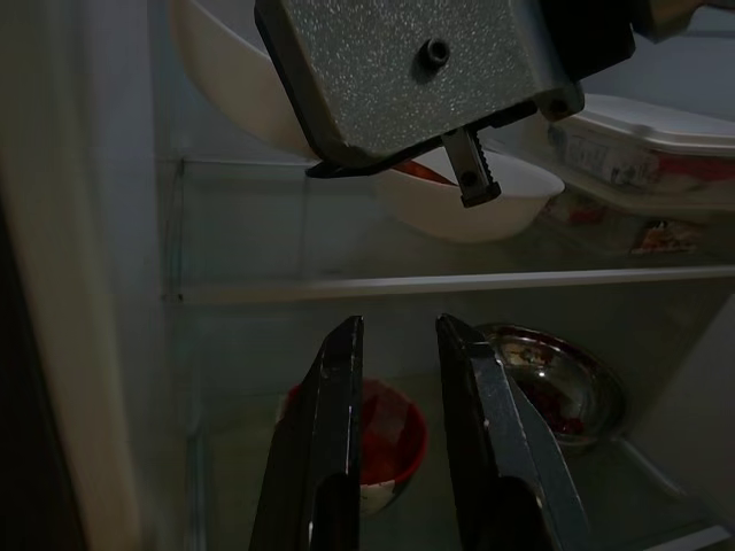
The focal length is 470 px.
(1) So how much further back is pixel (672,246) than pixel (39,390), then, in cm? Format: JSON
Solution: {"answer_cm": 29.8}
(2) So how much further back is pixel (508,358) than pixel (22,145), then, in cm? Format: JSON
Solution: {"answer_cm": 43.5}
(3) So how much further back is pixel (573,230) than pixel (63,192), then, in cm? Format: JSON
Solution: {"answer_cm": 32.4}
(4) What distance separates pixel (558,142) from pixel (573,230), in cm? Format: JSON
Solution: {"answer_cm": 7.9}
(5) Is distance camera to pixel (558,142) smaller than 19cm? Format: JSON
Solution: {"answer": false}
